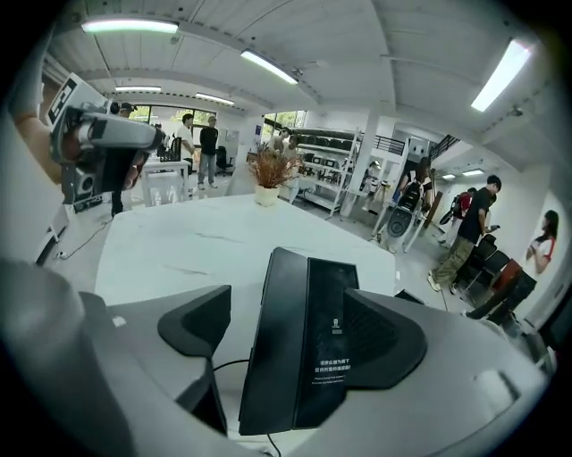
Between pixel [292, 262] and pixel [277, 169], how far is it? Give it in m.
0.430 metres
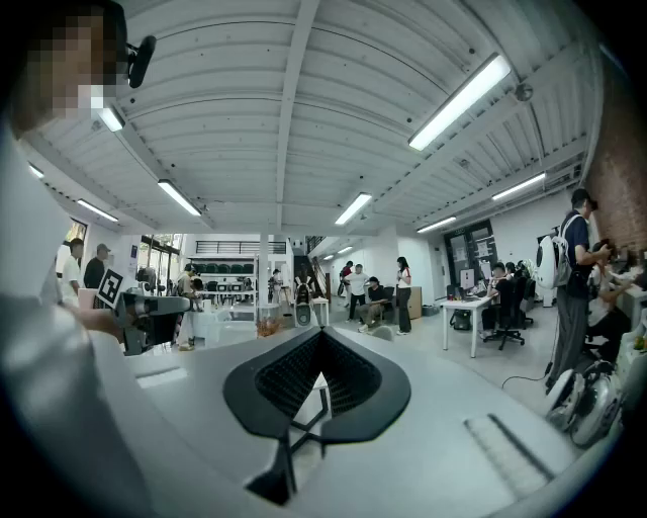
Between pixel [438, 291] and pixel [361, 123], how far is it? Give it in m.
5.385 metres
